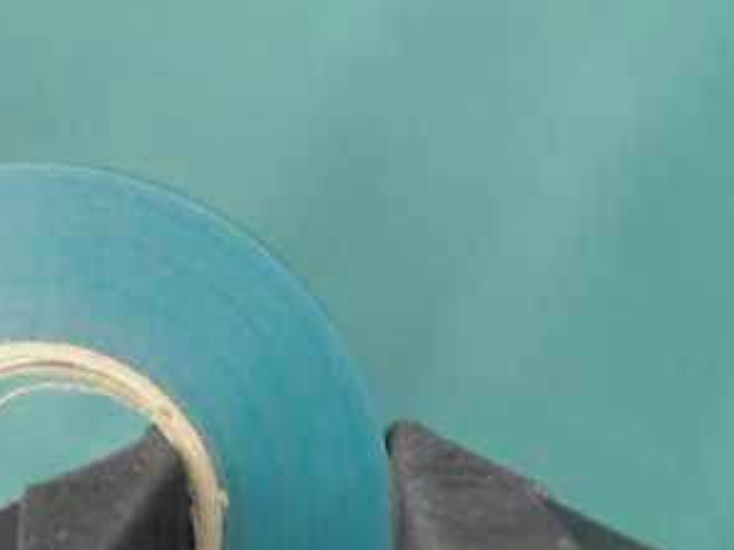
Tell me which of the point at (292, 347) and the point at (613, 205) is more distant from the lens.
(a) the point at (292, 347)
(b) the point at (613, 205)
(b) the point at (613, 205)
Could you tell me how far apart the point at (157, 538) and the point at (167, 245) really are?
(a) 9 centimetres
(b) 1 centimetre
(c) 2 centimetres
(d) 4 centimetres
(d) 4 centimetres
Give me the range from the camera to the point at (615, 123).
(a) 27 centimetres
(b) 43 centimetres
(a) 27 centimetres
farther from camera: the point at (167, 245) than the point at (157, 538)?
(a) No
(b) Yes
(b) Yes
